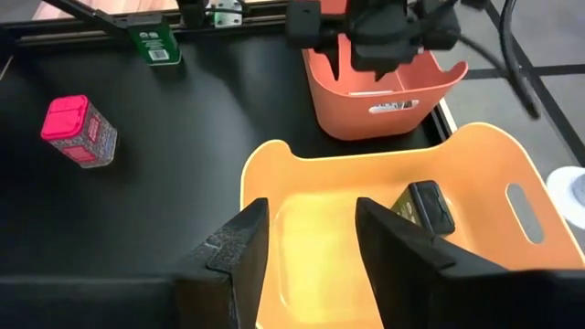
**Question:** When laying out callouts, which side of the red cap at (x=68, y=108), left or right, is farther from the gripper?
**Answer:** left

**Question:** Would the red-capped spice tin at (x=78, y=131) get closer to the centre if the camera's view shifted left?
**Answer:** yes

**Question:** If the robot shifts sideways to the camera's right, does it go away from or toward the red cap at (x=68, y=108)?
**Answer:** away from

**Question:** If the photo were rotated 360 degrees, which side would the red-capped spice tin at (x=78, y=131) end up on, right or left?
**Answer:** left

